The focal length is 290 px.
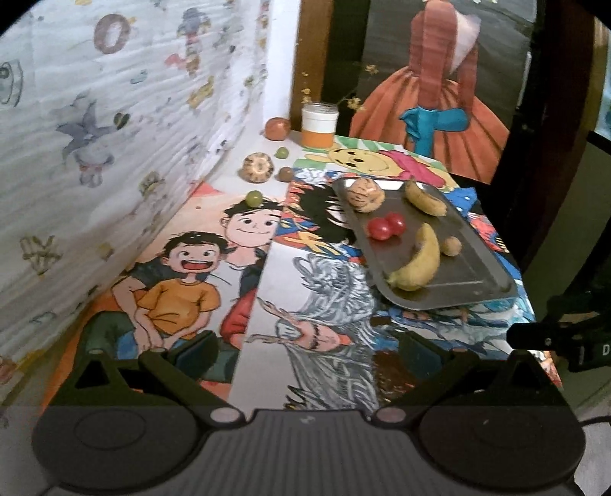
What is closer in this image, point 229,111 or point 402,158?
point 229,111

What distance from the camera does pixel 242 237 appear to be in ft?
1.109

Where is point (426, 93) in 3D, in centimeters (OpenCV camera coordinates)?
(40.0, -57.5, 76.5)

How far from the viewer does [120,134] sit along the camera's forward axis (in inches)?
6.98

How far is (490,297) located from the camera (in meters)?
0.285

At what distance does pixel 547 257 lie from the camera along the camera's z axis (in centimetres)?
73.1

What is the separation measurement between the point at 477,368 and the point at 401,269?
0.213m

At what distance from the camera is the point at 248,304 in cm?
25.7

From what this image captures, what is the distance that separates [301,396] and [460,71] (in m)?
1.037

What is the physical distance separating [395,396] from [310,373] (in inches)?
2.67

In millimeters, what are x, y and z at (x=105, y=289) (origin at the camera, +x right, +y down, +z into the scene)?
(-200, 25, 228)

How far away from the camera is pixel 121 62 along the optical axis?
0.461ft

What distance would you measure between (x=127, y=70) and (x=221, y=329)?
23.7 cm

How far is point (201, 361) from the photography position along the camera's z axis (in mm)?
114

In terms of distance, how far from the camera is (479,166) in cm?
89.7

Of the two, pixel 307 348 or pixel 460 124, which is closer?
pixel 307 348

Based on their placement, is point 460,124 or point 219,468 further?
point 460,124
